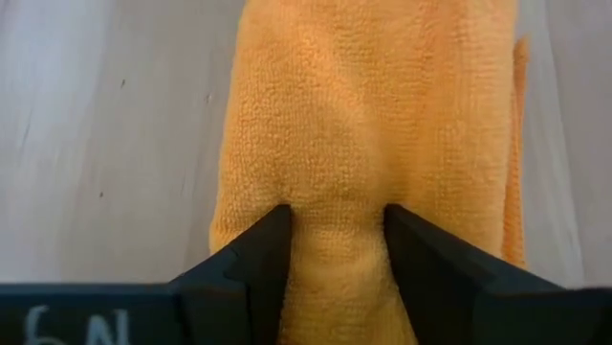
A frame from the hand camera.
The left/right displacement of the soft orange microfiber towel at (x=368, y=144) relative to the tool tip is 1.0 centimetres right.
